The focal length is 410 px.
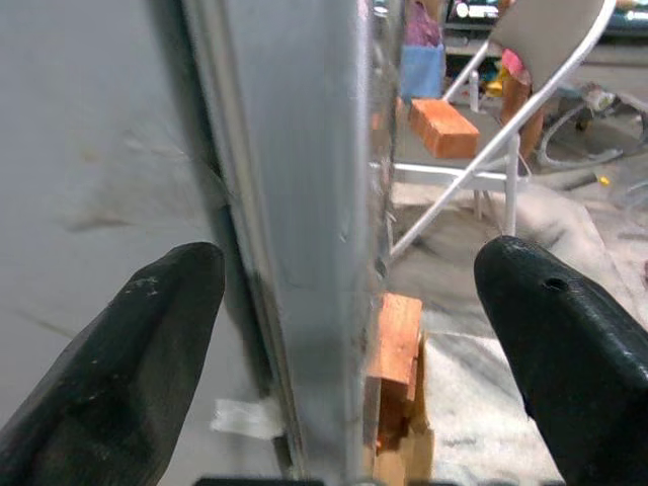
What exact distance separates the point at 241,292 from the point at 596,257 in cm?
132.7

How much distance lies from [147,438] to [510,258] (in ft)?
0.258

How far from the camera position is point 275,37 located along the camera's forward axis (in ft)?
0.268

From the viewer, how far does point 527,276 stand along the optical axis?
8.2cm

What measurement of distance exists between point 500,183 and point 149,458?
0.908 meters

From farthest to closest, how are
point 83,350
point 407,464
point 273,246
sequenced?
1. point 407,464
2. point 273,246
3. point 83,350

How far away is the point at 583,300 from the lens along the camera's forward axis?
6.9 cm

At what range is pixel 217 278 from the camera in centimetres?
10.1

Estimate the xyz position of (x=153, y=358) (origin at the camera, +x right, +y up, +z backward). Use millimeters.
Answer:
(-27, -18, -64)

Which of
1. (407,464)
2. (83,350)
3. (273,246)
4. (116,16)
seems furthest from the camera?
(407,464)

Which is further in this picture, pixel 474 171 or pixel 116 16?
pixel 474 171

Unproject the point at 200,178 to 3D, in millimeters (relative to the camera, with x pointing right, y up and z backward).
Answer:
(-33, 17, -109)

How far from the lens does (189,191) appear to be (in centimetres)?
11.2

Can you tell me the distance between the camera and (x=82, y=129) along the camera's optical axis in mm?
101

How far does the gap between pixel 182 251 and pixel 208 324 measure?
0.018m

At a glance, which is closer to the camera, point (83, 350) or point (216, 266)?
point (83, 350)

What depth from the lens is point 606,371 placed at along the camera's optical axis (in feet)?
0.199

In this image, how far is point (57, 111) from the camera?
0.098 m

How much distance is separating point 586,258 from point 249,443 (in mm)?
1257

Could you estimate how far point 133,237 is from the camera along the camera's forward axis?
0.404 ft

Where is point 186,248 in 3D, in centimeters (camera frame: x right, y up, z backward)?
(-3.3, -0.1, -9.5)

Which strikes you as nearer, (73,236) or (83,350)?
(83,350)

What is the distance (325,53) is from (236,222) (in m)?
0.052
